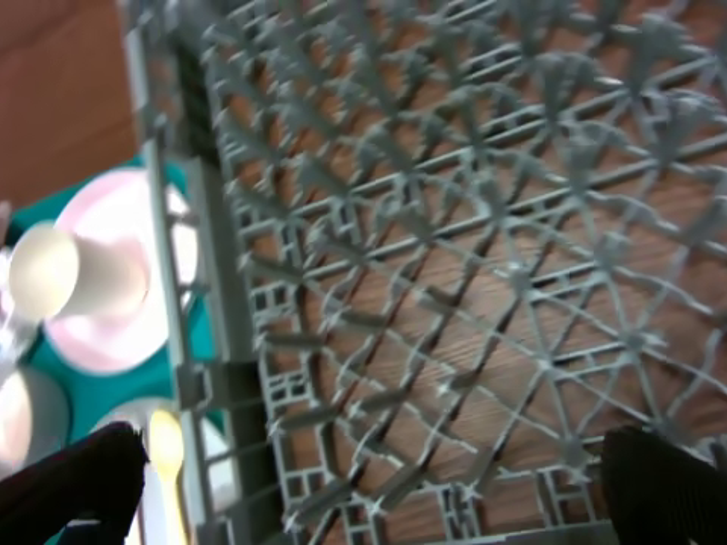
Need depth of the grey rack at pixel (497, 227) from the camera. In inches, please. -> I'd say 13.4 inches.
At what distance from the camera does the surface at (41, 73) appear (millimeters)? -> About 562 millimeters from the camera.
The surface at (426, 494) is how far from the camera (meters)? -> Looks like 0.335 meters.
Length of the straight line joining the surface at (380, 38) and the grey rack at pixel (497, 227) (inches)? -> My estimate is 7.3 inches.
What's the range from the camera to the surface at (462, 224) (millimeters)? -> I'd say 347 millimeters.
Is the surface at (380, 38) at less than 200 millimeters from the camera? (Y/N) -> N
